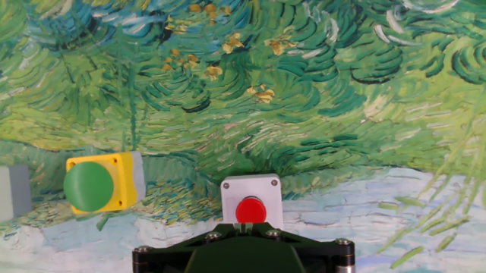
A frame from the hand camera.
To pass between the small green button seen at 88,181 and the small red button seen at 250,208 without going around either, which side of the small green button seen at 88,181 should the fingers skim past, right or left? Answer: Right
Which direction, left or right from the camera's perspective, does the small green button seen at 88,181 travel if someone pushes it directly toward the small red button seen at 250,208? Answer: Right
